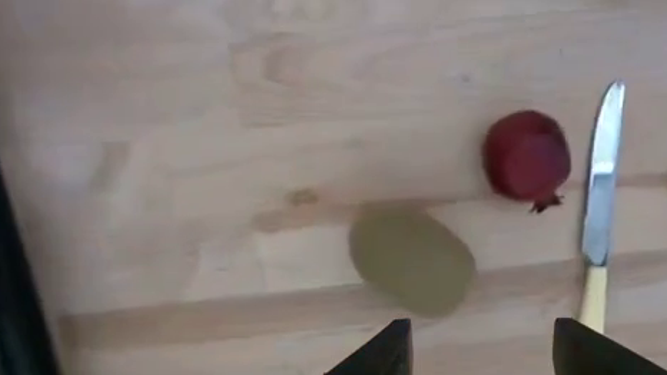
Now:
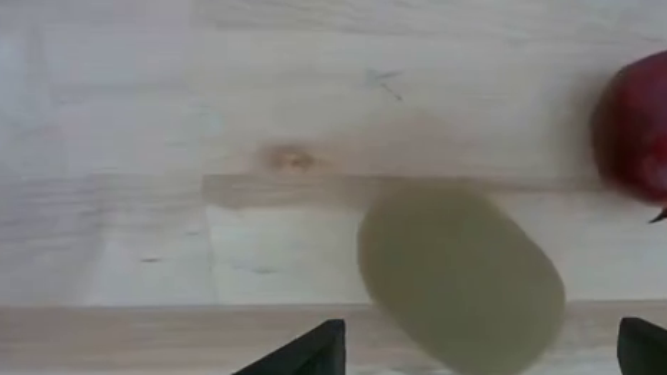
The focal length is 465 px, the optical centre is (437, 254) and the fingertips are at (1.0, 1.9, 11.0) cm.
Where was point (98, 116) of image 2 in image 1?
[191, 185]
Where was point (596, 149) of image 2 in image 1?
[485, 170]
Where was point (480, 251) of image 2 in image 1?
[422, 242]
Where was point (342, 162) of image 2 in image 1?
[336, 197]
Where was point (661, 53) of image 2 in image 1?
[513, 114]
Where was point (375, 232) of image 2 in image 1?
[359, 237]
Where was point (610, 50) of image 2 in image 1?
[488, 112]
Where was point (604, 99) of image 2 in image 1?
[487, 141]
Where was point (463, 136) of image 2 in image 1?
[405, 173]
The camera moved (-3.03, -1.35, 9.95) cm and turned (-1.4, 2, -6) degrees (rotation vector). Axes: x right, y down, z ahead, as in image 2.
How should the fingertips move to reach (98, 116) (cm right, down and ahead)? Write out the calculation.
Same point in image 1: (191, 185)
Lens distortion: small
With the camera's turn undone = (191, 185) rotated by (1.4, -2, 6) degrees = (178, 145)
Parallax in x = 178 - 98 = 80 px
Pixels from centre = 178 - 437 = -259 px
Depth = (focal length * move right - pixels from centre * move ahead) / parallax = (465 * (-3.03) - (-259) * 9.95) / 80 = (-1408.95 - (-2577.05)) / 80 = 1168.1 / 80 = 14.6 cm
Right of the camera ≈ -10.8 cm
Down from the camera ≈ -4.4 cm
Offset = (right, down, depth) - fingertips = (-10.8, -4.4, 14.6) - (1.0, 1.9, 11.0) = (-11.8, -6.3, 3.6) cm
Would the fingertips close on that exact spot? no
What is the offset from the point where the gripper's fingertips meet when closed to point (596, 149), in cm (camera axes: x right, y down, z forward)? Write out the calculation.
Same point in image 1: (485, 170)
Lens distortion: small
With the camera's turn undone = (485, 170) rotated by (1.4, -2, 6) degrees = (478, 163)
Parallax in x = 478 - 596 = -118 px
Pixels from centre = 478 - 437 = 41 px
Depth = (focal length * move right - pixels from centre * move ahead) / parallax = (465 * (-3.03) - 41 * 9.95) / (-118) = (-1408.95 - 407.95) / (-118) = -1816.9 / (-118) = 15.4 cm
Right of the camera = (x - centre x) * depth / focal length = (596 - 437) * 15.4 / 465 = 5.3 cm
Down from the camera = (y - centre y) * depth / focal length = (149 - 254) * 15.4 / 465 = -3.5 cm
Offset = (right, down, depth) - fingertips = (5.3, -3.5, 15.4) - (1.0, 1.9, 11.0) = (4.3, -5.4, 4.4) cm
Would the fingertips close on that exact spot? no
